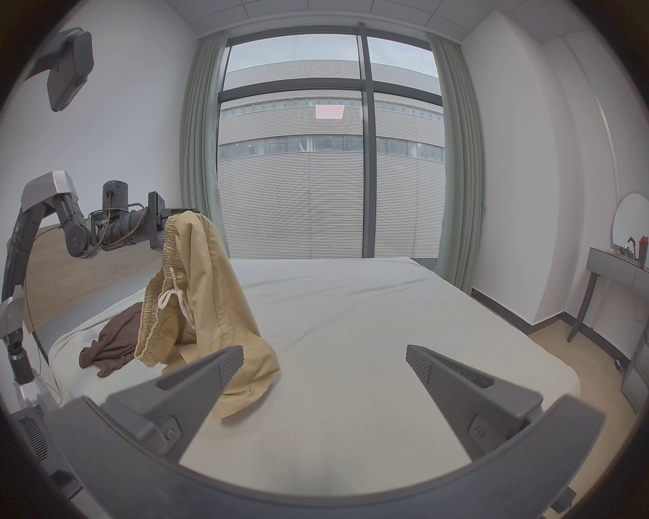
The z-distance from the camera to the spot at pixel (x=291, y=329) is 57.8 cm.
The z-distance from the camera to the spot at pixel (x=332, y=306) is 72.6 cm.
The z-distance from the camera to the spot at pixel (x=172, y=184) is 114.9 cm.
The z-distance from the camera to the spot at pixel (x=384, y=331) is 55.4 cm.
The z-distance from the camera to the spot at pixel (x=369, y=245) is 147.7 cm.
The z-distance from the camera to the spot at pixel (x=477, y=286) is 135.0 cm.
